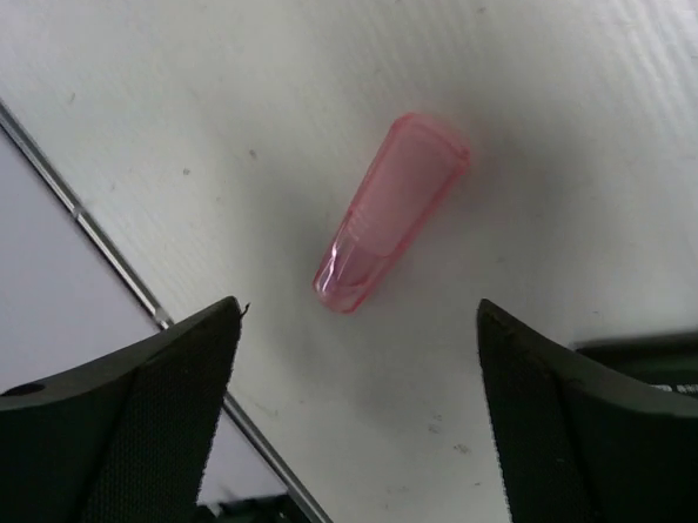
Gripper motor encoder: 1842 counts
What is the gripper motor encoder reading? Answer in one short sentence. The gripper motor encoder reads 1842 counts.
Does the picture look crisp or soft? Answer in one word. Soft
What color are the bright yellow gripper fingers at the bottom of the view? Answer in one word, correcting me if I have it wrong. Black
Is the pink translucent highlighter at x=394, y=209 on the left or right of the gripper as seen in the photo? Right.
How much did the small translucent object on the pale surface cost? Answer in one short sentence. I can't tell its cost from the photo.
